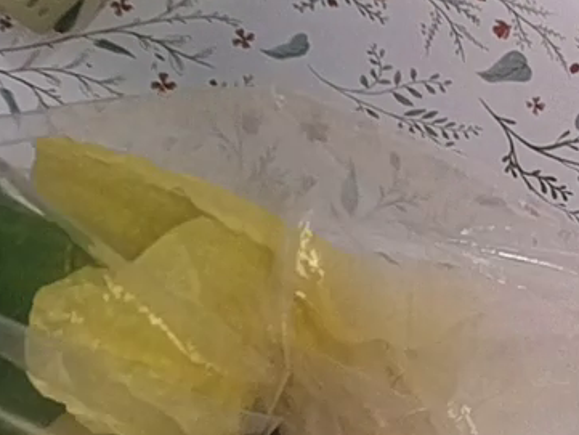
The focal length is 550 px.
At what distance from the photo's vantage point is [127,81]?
0.311 m

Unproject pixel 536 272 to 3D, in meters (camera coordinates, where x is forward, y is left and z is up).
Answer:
(0.285, -0.138, -0.033)

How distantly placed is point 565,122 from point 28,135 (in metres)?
0.328

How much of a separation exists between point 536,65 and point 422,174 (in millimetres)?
99

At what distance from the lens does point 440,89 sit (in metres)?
0.300

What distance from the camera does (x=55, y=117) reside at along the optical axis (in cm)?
31.1

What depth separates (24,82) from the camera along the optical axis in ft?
1.036

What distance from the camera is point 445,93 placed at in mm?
300

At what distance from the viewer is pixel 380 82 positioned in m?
0.303

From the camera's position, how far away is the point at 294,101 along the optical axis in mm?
304

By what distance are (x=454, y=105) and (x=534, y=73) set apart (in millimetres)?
56

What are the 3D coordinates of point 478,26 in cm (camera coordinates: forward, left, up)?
(30.0, -11.6, 11.0)

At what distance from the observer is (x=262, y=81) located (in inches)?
12.06

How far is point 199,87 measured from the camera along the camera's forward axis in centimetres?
30.8

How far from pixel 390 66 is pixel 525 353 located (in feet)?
0.578

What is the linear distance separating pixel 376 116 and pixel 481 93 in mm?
65

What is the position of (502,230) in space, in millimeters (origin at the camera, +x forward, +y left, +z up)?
(292, -119, -9)
